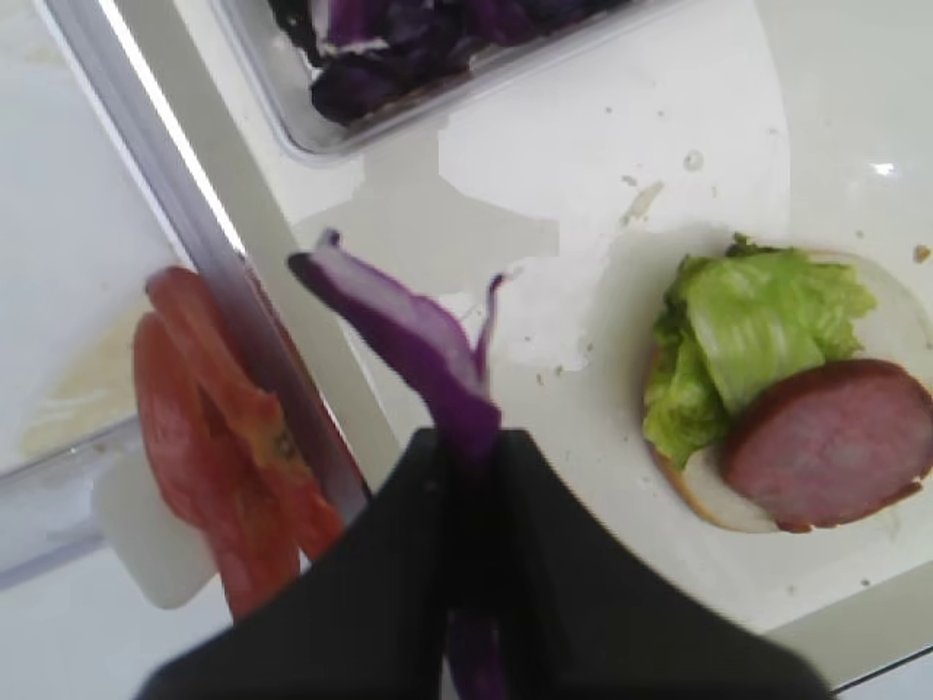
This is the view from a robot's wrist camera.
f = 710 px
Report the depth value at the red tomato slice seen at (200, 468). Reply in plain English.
Approximately 17.5 cm.
